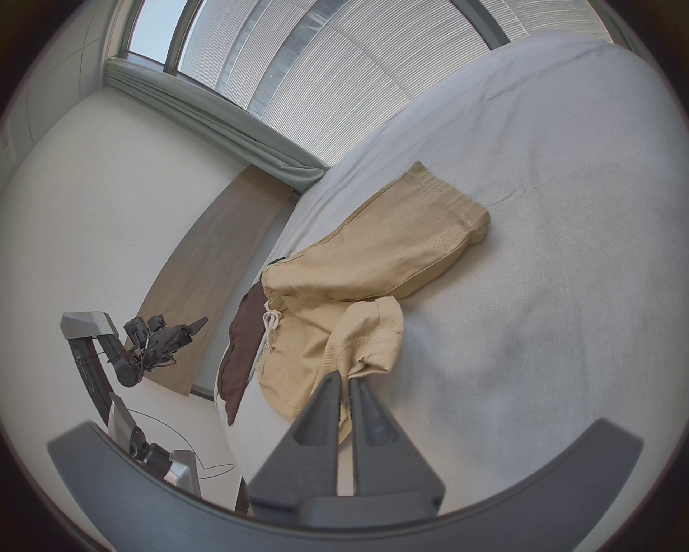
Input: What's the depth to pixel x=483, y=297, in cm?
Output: 12.5 centimeters
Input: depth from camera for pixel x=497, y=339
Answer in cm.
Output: 10.3 centimeters
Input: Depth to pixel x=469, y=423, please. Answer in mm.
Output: 88 millimeters
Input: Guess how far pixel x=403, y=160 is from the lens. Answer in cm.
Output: 35.7 centimeters
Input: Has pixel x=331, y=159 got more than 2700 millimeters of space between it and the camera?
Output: no
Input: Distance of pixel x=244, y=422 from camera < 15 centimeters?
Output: no
